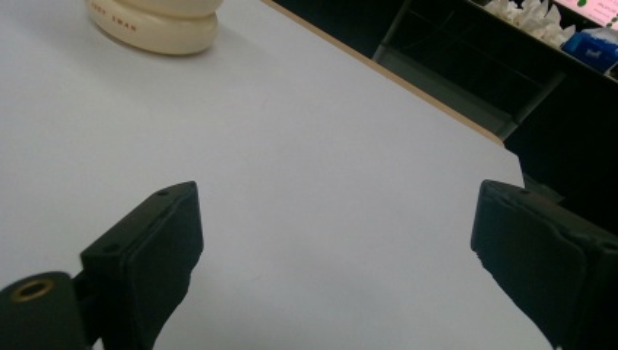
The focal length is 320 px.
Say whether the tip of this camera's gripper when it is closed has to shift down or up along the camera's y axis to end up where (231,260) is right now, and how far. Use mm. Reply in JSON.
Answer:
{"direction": "down", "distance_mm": 36}

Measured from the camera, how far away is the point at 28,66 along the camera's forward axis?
0.197 m

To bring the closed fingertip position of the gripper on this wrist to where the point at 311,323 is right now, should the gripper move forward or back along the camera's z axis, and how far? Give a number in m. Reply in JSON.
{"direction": "forward", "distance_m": 0.039}

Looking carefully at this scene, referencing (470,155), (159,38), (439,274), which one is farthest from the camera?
(470,155)

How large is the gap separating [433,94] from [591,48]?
0.712 metres

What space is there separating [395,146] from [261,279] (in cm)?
20.1

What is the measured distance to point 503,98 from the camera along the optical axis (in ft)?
5.291

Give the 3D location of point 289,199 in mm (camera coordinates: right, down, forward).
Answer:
(-12, 16, 204)

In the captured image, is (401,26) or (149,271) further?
(401,26)

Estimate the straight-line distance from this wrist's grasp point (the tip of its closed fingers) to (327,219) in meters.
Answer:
0.094

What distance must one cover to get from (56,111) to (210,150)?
3.46 inches

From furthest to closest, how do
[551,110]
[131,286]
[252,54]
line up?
[551,110] → [252,54] → [131,286]

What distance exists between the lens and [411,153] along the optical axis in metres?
0.309

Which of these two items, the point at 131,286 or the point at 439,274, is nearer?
the point at 131,286

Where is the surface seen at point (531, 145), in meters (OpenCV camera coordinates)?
(1.125, -0.150, 1.588)

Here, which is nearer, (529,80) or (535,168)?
(529,80)

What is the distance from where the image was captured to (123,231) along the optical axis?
0.066m

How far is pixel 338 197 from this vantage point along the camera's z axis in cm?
22.3

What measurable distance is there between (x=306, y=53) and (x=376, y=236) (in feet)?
0.870

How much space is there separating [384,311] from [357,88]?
0.268 meters

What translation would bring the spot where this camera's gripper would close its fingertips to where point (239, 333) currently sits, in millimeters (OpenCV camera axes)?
(-39, 62, 24)

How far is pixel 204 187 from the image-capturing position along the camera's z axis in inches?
7.25

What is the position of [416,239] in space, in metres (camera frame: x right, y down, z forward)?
(0.076, 0.046, 0.223)

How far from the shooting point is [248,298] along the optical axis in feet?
0.487

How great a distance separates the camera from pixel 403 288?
18.8cm

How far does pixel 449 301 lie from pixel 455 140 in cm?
22.9

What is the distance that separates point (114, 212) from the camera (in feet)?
0.500
